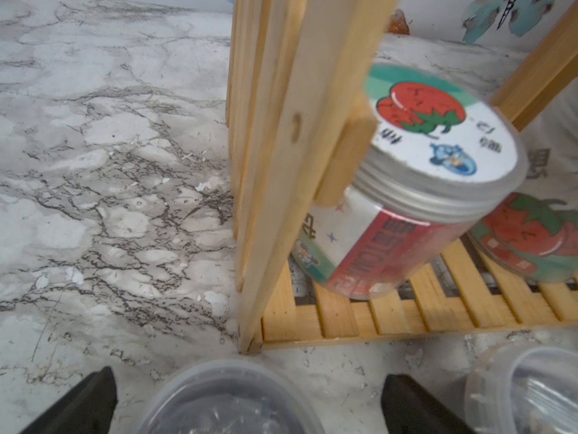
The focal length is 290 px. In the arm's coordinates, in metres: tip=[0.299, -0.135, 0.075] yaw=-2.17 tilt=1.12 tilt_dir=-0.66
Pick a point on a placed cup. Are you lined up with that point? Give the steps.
Placed cup: pixel (224, 419)
Going straight down, the gripper lands at: (244, 390)
Offset right in the picture ≈ -0.007 m
Offset up in the picture ≈ -0.008 m
Picture right, in the arm's axes = (cos(yaw), sin(yaw)) = (cos(-2.17), sin(-2.17)) = (-0.564, -0.826)
Picture up, in the arm's axes = (-sin(yaw), cos(yaw)) = (0.826, -0.564)
Move = offset right × picture right + offset up × picture up = -0.007 × (-0.564, -0.826) + (-0.008) × (0.826, -0.564) = (-0.003, 0.010) m
Goal = tip + move = (0.299, -0.135) + (-0.003, 0.010) = (0.296, -0.125) m
Distance to move = √((-0.003)² + 0.010²) = 0.010 m
Lined up (within 0.02 m)? 0.010 < 0.02, so yes
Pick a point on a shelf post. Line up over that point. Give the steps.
Shelf post: pixel (299, 140)
Going straight down, the gripper lands at: (244, 390)
Offset right in the picture ≈ 0.001 m
Offset up in the picture ≈ 0.027 m
Picture right, in the arm's axes = (cos(yaw), sin(yaw)) = (cos(-2.17), sin(-2.17)) = (-0.564, -0.826)
Picture up, in the arm's axes = (-sin(yaw), cos(yaw)) = (0.826, -0.564)
Move = offset right × picture right + offset up × picture up = 0.001 × (-0.564, -0.826) + 0.027 × (0.826, -0.564) = (0.022, -0.016) m
Goal = tip + move = (0.299, -0.135) + (0.022, -0.016) = (0.321, -0.151) m
Distance to move = √(0.022² + (-0.016)²) = 0.027 m
Lined up to begin with (within 0.02 m)? 0.027 ≥ 0.02, so no
